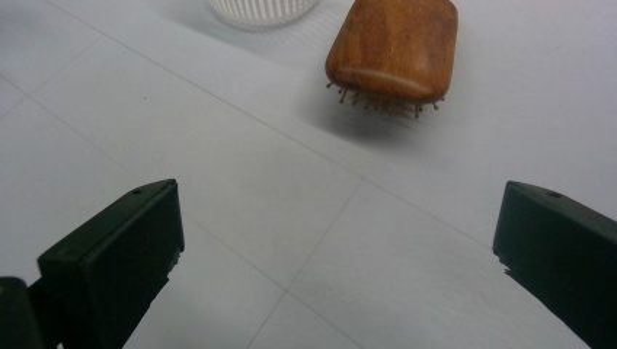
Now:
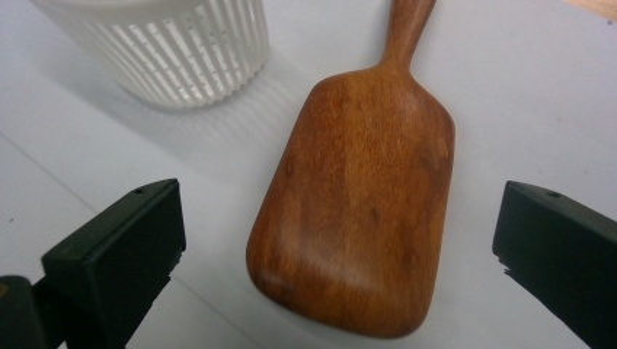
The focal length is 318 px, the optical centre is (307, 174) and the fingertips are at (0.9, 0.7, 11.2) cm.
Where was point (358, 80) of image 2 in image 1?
out of view
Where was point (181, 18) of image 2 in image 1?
out of view
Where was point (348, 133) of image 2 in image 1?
[386, 5]
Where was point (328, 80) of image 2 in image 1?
out of view
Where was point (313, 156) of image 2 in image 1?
[364, 17]
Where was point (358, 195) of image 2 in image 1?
[396, 29]
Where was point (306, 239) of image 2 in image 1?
[365, 49]
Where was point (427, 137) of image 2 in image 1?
[438, 7]
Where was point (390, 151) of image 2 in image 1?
[415, 12]
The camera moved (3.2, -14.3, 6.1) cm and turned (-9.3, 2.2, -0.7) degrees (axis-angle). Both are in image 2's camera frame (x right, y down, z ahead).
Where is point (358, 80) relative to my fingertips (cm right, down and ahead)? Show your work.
Match in image 1: out of view, so can't triangulate
Depth by eye ≈ 17.1 cm
Right of the camera = (x - centre x) * depth / focal length = (358 - 307) * 17.1 / 318 = 2.7 cm
Down from the camera = (y - centre y) * depth / focal length = (80 - 174) * 17.1 / 318 = -5.1 cm
From the fingertips = (right, down, depth) - fingertips = (2.7, -5.1, 17.1) - (0.9, 0.7, 11.2) = (1.8, -5.8, 5.9) cm
If I closed now, would that point be between the fingertips? no
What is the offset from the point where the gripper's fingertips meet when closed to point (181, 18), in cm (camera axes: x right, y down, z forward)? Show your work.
Match in image 1: out of view, so can't triangulate
Depth by eye ≈ 13.7 cm
Right of the camera = (x - centre x) * depth / focal length = (181 - 307) * 13.7 / 318 = -5.4 cm
Down from the camera = (y - centre y) * depth / focal length = (18 - 174) * 13.7 / 318 = -6.7 cm
From the fingertips = (right, down, depth) - fingertips = (-5.4, -6.7, 13.7) - (0.9, 0.7, 11.2) = (-6.3, -7.4, 2.5) cm
If I closed now, would that point be between the fingertips? no
